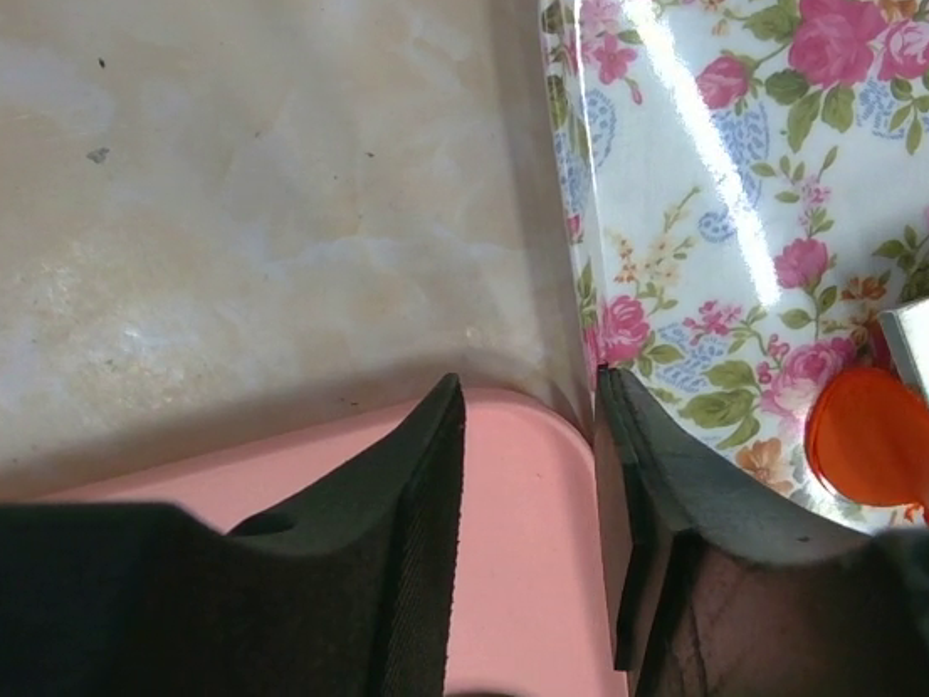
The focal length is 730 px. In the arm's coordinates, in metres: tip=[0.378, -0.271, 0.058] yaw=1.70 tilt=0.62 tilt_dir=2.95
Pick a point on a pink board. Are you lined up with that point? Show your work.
Pink board: pixel (530, 642)
Going straight down, the gripper lands at: (505, 326)
Offset right in the image ≈ 0.007 m
Offset up in the image ≈ -0.105 m
Image right, in the arm's axes = (cos(yaw), sin(yaw)) = (cos(1.70), sin(1.70)) = (-0.129, 0.992)
Image up, in the arm's axes = (-sin(yaw), cos(yaw)) = (-0.992, -0.129)
Move = offset right × image right + offset up × image up = 0.007 × (-0.129, 0.992) + (-0.105) × (-0.992, -0.129) = (0.103, 0.020) m
Goal = tip + move = (0.378, -0.271) + (0.103, 0.020) = (0.481, -0.251) m
Length of the move = √(0.103² + 0.020²) = 0.105 m
Lined up (within 0.02 m)? 0.105 ≥ 0.02, so no
